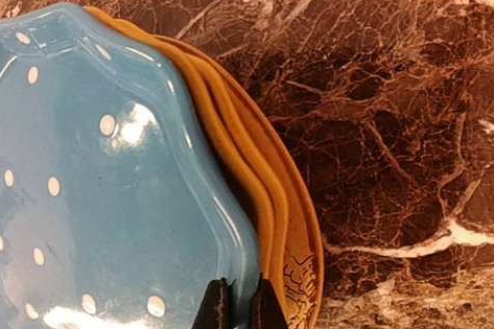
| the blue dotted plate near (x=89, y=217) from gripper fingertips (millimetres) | 60 |
